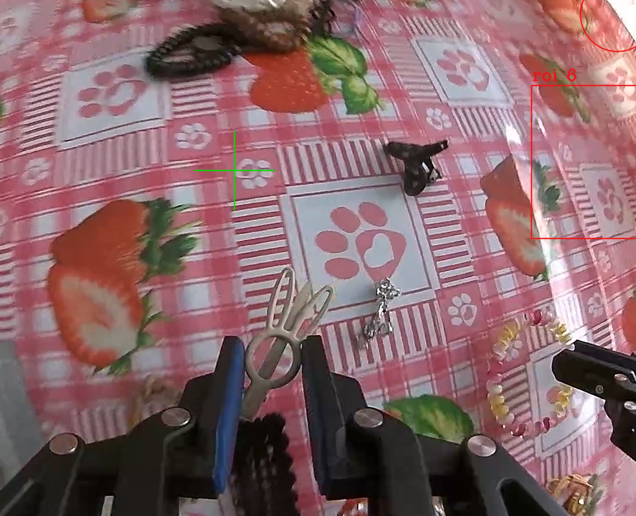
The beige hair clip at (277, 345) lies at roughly 0.13m from the camera.
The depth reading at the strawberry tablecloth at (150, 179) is 0.18m.
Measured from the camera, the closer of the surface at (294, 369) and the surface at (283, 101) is the surface at (294, 369).
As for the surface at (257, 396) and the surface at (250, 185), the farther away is the surface at (250, 185).
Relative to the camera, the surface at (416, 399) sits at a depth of 0.18m.
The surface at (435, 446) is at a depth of 0.08m.
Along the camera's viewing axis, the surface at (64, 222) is 0.16m out.
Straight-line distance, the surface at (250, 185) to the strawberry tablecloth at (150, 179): 0.05m.
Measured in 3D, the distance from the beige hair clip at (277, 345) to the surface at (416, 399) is 0.09m.
